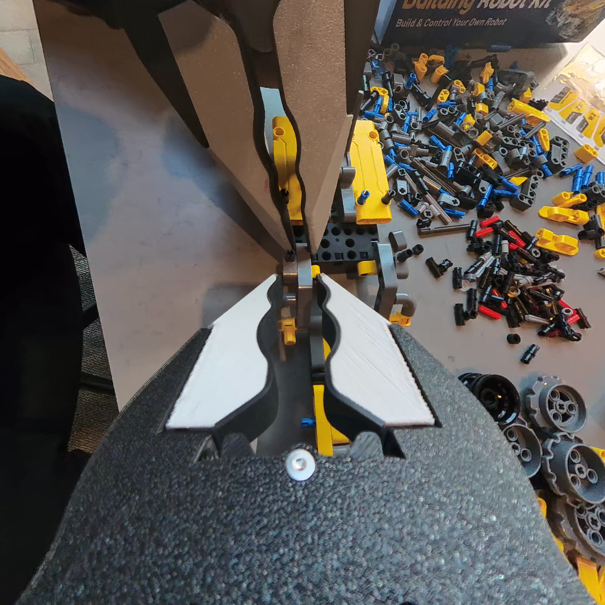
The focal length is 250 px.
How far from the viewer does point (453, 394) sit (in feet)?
0.232

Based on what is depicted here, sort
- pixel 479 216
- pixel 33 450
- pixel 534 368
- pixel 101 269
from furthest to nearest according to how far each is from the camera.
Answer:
pixel 33 450 > pixel 479 216 > pixel 534 368 > pixel 101 269

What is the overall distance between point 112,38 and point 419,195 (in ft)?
0.877

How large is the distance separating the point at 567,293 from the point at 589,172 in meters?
0.121

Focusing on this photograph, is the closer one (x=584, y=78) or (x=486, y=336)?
(x=486, y=336)

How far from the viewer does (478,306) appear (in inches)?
7.43

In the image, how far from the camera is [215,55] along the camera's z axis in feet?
0.306

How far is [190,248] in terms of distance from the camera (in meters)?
0.171

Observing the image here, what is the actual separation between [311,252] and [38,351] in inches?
12.56

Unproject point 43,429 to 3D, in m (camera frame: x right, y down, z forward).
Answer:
(-0.276, 0.135, 0.271)

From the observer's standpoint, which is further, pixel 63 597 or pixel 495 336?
pixel 495 336

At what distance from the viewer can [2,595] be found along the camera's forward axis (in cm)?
20.4

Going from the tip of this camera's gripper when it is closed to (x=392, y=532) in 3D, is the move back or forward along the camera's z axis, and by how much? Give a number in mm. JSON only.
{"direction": "back", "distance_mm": 110}

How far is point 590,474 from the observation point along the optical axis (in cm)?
15.5

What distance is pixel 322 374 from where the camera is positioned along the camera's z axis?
0.148 m

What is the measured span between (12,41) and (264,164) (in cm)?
160.1

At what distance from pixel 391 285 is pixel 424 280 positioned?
0.063m

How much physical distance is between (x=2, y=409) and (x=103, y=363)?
61.3cm

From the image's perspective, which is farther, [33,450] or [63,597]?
[33,450]

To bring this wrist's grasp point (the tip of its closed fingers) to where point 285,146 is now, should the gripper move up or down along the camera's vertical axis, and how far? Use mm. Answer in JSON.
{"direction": "up", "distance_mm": 84}

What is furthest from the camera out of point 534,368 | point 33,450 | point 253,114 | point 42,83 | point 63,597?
point 42,83

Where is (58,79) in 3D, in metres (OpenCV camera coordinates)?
(-0.176, -0.161, 0.183)

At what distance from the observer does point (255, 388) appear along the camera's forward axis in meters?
0.072

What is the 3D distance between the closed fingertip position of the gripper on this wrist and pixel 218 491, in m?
0.117

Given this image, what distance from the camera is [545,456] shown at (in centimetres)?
15.4

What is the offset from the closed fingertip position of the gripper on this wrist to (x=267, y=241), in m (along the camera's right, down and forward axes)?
(-0.025, -0.029, 0.026)

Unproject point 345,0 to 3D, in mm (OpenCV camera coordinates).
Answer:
(14, -100, 84)
